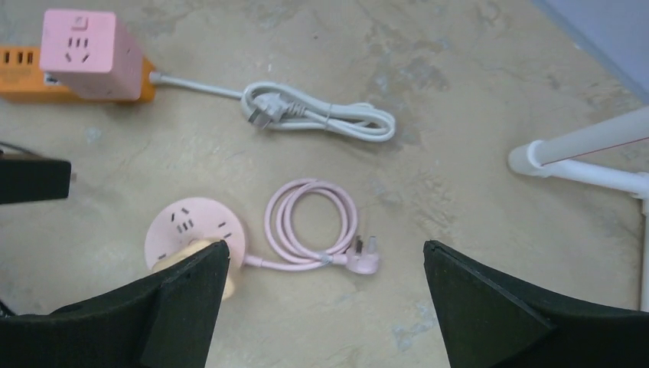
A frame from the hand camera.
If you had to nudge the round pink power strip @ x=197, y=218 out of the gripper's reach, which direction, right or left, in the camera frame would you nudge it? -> left
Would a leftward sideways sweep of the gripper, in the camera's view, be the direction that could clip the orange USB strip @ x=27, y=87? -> yes
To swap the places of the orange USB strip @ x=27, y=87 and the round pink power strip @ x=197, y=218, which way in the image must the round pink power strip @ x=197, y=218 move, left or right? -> left
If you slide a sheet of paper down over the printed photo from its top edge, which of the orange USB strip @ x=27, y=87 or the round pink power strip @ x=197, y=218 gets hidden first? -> the orange USB strip
